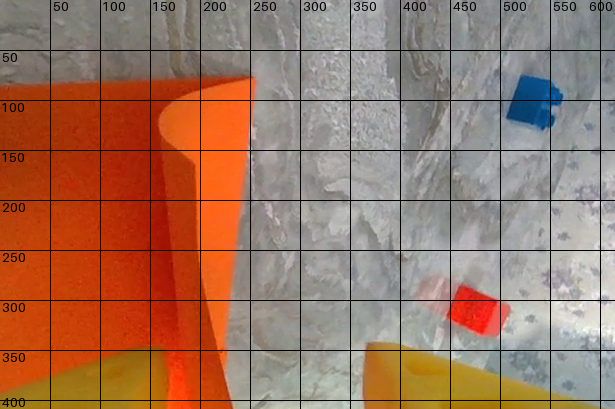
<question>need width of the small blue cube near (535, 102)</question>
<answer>1.3 in wide.</answer>
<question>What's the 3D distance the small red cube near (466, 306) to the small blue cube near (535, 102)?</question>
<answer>Just about 6.4 in.</answer>
